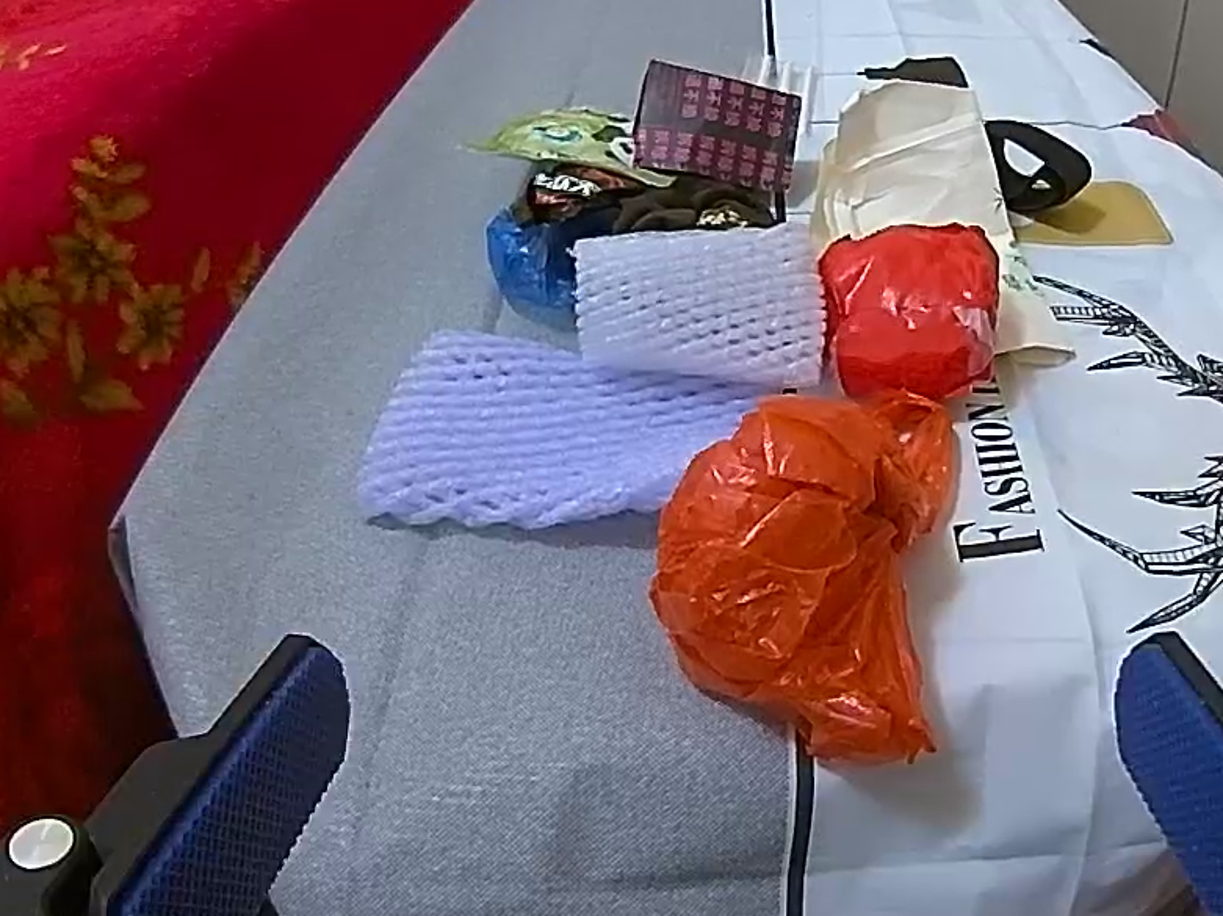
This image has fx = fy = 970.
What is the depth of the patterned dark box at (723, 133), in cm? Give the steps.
Real size: about 7.9 cm
Edge pixels: (635, 109), (794, 152)
Apparent size = sqrt((794 - 635)^2 + (152 - 109)^2) = 165 px
Depth = focal length * real size / apparent size = 970 * 7.9 / 165 = 46.4 cm
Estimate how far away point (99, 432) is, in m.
0.303
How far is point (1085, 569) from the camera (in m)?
0.290
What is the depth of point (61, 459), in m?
0.280
